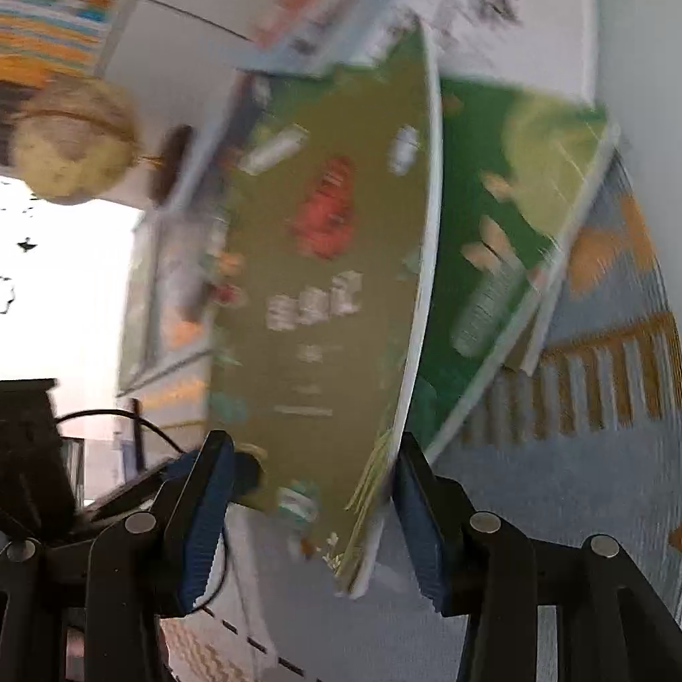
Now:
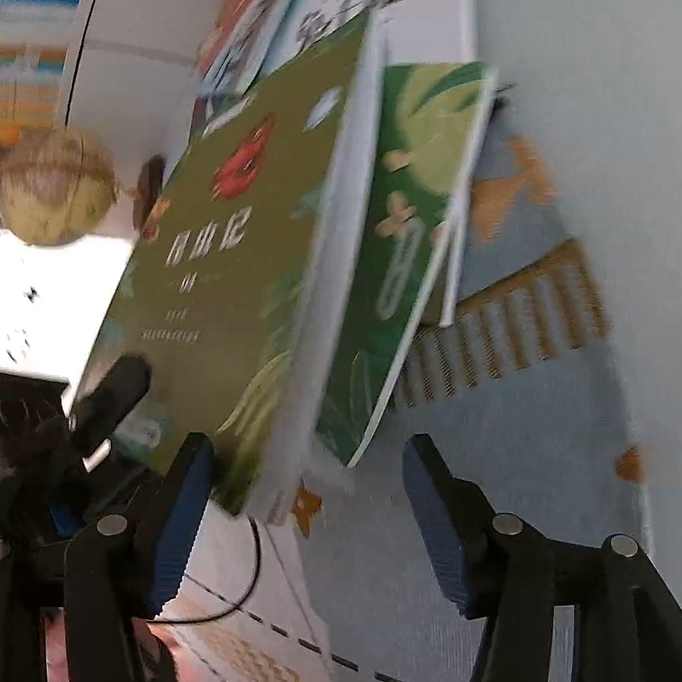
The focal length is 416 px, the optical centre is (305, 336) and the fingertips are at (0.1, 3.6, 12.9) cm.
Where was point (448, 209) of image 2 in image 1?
[550, 256]
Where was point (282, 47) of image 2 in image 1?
[370, 37]
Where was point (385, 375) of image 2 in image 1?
[449, 412]
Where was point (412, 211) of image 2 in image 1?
[508, 246]
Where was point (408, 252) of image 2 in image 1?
[497, 288]
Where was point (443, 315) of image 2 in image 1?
[525, 361]
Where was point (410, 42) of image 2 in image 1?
[524, 67]
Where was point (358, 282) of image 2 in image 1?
[434, 307]
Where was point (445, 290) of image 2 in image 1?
[531, 337]
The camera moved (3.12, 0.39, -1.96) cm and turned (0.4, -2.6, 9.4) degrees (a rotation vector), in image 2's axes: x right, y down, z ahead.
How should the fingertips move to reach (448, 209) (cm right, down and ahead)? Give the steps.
Match in image 1: (550, 256)
Lens distortion: too large to triangulate
Depth by eye ~ 13.2 cm
Right of the camera ~ 4.9 cm
Down from the camera ~ -4.3 cm
From the fingertips = (right, down, depth) - fingertips = (4.9, -4.3, 13.2) - (0.1, 3.6, 12.9) = (4.8, -7.9, 0.3) cm
Between the fingers? no
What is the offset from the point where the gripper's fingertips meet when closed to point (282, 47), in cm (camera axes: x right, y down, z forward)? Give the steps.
Match in image 1: (370, 37)
Lens distortion: too large to triangulate
Depth by eye ~ 22.3 cm
Right of the camera ~ -1.5 cm
Down from the camera ~ -18.8 cm
From the fingertips = (right, down, depth) - fingertips = (-1.5, -18.8, 22.3) - (0.1, 3.6, 12.9) = (-1.6, -22.4, 9.4) cm
Between the fingers? no
